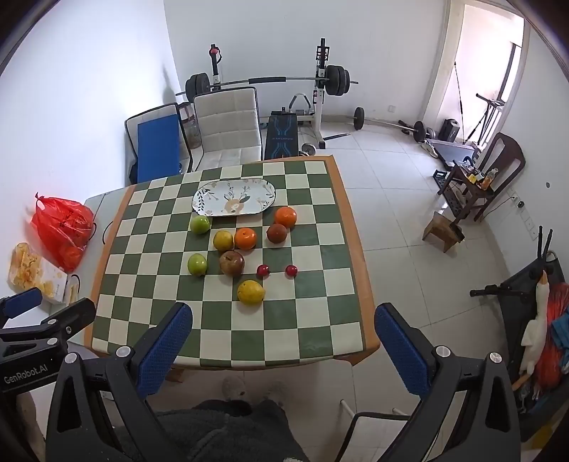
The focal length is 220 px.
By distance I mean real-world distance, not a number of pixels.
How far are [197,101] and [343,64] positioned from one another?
5.652 ft

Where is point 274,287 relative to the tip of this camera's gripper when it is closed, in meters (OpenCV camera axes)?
(-0.025, 0.082, 0.426)

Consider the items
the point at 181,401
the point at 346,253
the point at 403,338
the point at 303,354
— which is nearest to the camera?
the point at 403,338

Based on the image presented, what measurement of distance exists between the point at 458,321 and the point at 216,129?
2136 millimetres

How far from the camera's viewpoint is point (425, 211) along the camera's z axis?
5.362 feet

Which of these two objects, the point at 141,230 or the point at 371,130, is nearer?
the point at 141,230

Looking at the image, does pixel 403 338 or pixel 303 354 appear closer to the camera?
pixel 403 338

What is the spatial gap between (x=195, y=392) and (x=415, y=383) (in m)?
1.294

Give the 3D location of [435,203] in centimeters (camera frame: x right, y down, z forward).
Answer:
(143.7, -36.1, 169.2)

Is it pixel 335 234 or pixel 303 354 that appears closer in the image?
pixel 303 354

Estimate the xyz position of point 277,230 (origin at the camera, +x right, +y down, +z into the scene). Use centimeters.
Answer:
(-1.6, -2.9, 59.0)

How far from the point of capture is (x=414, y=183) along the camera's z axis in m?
1.820

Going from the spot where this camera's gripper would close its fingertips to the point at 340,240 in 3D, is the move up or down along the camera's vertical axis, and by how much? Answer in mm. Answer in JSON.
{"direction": "up", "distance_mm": 39}

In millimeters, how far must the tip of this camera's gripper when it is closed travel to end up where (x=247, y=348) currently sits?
417

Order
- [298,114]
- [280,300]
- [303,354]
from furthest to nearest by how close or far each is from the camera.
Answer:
[298,114] → [280,300] → [303,354]

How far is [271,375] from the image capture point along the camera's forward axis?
3.329ft

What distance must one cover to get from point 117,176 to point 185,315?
1.444m

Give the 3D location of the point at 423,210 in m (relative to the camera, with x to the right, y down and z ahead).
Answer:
(1.233, -0.273, 1.639)

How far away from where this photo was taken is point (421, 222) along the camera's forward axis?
5.138 ft

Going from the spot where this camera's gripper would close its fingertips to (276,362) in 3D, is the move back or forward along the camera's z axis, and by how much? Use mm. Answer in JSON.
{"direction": "forward", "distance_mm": 328}

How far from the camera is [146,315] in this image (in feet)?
1.655

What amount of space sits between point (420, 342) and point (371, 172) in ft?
6.806

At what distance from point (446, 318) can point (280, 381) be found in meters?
1.167

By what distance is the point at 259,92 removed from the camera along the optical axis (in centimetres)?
199.0

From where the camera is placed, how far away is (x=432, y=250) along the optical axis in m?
1.425

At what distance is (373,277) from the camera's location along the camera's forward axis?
132.3 centimetres

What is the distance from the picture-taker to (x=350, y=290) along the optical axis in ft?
1.788
